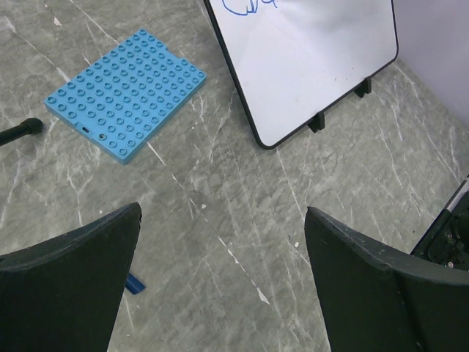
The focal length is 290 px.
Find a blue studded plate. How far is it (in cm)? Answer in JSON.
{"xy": [122, 98], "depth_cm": 38.9}
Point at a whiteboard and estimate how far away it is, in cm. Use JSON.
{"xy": [298, 54], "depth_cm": 42.8}
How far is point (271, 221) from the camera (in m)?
0.41
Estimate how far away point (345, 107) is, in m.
0.54
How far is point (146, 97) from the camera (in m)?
0.40
